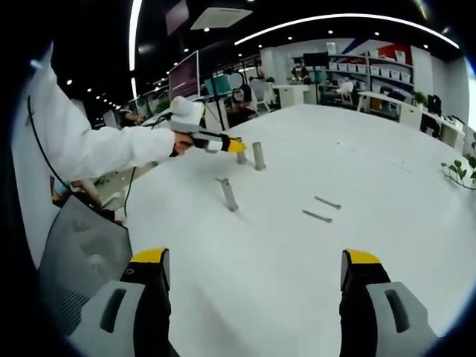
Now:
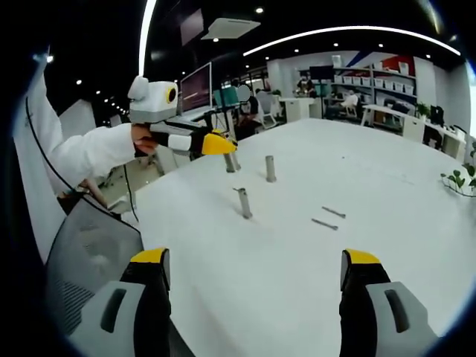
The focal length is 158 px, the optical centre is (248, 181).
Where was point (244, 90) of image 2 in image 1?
[236, 78]
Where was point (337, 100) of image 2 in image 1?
[332, 87]
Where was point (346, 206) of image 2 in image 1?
[340, 195]
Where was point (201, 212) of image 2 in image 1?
[187, 205]
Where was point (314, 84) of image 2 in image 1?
[308, 71]
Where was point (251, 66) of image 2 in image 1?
[243, 55]
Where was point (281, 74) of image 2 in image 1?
[274, 62]
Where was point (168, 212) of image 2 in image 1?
[155, 207]
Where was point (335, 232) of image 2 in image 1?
[329, 225]
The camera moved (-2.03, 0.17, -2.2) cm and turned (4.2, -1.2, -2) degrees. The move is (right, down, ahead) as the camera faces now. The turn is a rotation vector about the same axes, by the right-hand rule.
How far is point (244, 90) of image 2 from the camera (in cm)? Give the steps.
Match in image 1: (236, 78)
Lens distortion: too large to triangulate
Depth ≈ 200.0 cm
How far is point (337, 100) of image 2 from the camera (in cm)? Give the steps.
Match in image 1: (332, 87)
Lens distortion: too large to triangulate
Depth ≈ 394.5 cm
